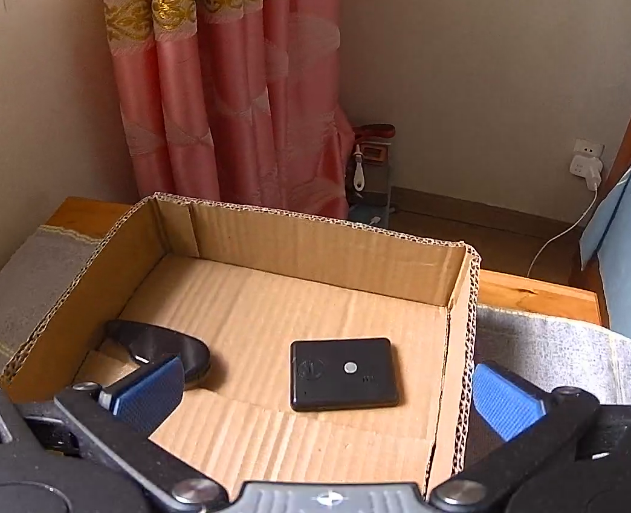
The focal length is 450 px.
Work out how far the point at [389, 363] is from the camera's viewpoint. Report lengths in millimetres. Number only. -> 285
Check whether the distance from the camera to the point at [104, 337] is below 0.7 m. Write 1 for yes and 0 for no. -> 1
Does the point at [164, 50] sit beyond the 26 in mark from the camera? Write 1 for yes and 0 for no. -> 0
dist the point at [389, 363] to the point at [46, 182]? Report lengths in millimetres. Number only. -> 428
